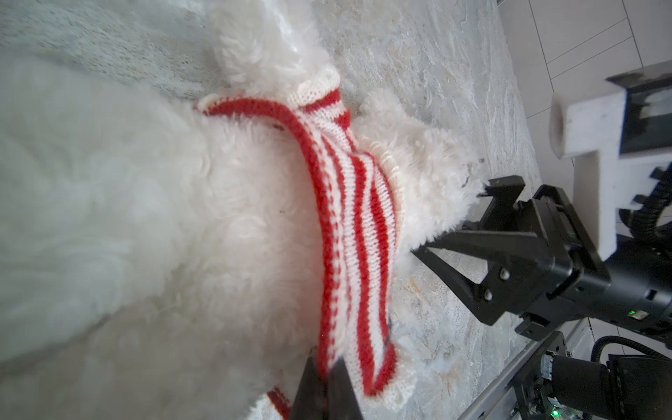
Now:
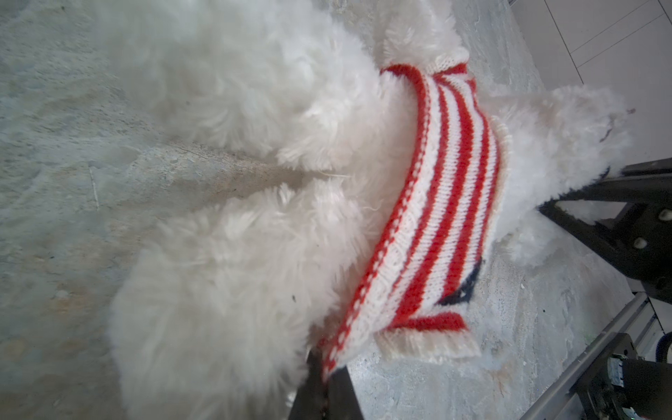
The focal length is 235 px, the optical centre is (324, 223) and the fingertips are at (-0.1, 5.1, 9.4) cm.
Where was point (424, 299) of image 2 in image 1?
[372, 346]
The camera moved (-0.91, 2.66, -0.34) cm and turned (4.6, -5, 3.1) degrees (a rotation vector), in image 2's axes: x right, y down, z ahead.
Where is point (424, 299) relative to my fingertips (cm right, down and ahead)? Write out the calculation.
Match in image 1: (372, 346)
Lens distortion: small
Corrected for the turn = (372, 346) rotated by (-4.6, 5, -3.1) degrees = (404, 371)
Disparity in y = 371 - 299 = 72 px
Pixels from centre = 371 - 223 = 148 px
Depth = (focal length × move down - pixels from centre × move ahead) / disparity = (235 × 2.66 - 148 × (-0.34)) / 72 = (625.1 - (-50.32)) / 72 = 675.42 / 72 = 9.4 cm
Right of the camera ≈ 4.0 cm
Down from the camera ≈ 2.8 cm
Offset = (right, down, depth) - fingertips = (4.0, 2.8, 9.4) - (-0.1, 5.1, 9.4) = (4.1, -2.3, 0.0) cm
Would closing now pinch that exact spot? no
